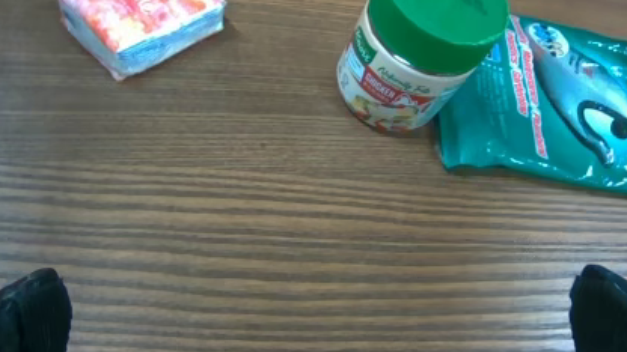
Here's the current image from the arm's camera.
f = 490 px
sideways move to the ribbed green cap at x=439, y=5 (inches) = 2.2 to the right
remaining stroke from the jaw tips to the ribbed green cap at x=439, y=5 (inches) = 6.3
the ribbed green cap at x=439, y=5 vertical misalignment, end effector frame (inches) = 0.8 up
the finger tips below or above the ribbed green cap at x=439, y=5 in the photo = below
